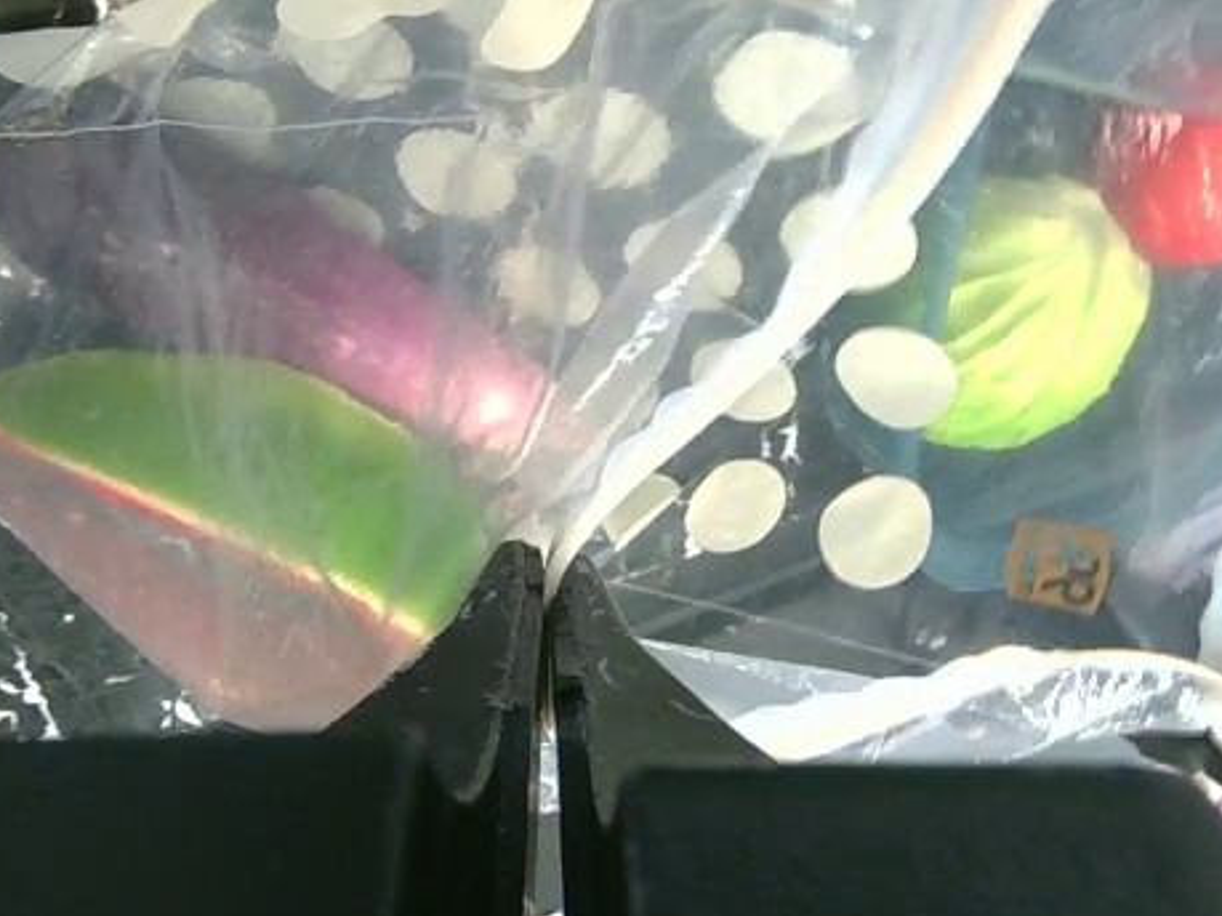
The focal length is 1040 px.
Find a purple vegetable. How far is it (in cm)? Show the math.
Location: (230, 264)
Endpoints: (239, 355), (303, 194)
Apparent size = √((303 - 239)² + (355 - 194)²) = 173 px
Physical size ≈ 2.9 cm
Depth = focal length × physical size / apparent size = 1040 × 2.9 / 173 = 17.4 cm
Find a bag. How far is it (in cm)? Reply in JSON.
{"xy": [294, 283], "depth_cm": 16.8}
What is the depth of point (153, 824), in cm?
3.3
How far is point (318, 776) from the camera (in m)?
0.035
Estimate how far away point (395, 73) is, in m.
0.177
